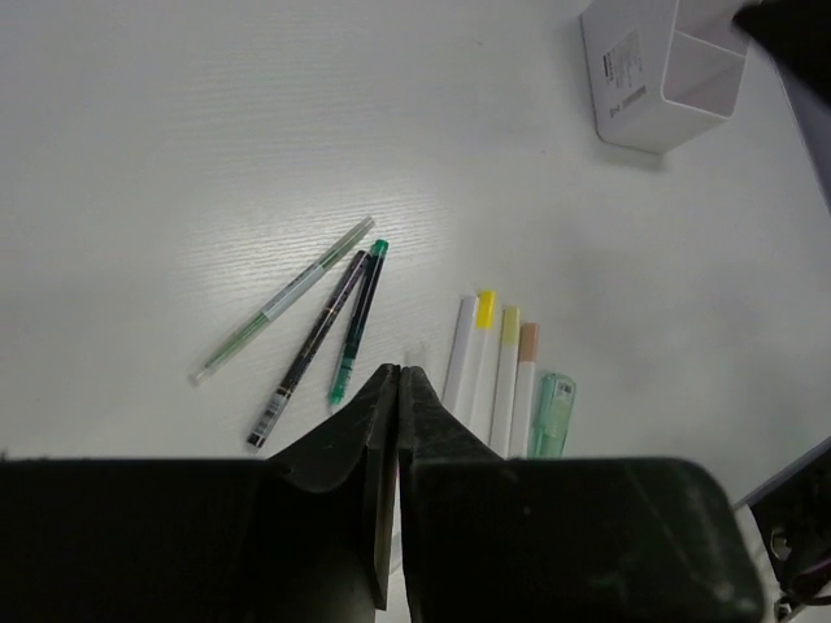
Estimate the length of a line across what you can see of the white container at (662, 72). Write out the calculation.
Real size ≈ 12.7 cm
Opposite edges: (590, 77), (740, 77)
Size in the image = 740 − 590 = 150 px
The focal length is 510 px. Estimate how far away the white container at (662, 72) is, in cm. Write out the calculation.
Distance = focal length × real size ÷ size in the image = 510 × 12.7 ÷ 150 = 43.2 cm
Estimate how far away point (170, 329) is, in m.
0.285
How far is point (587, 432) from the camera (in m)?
0.397
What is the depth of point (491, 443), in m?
0.357
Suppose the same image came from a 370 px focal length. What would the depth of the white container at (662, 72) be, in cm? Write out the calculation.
Distance = focal length × real size ÷ size in the image = 370 × 12.7 ÷ 150 = 31.3 cm
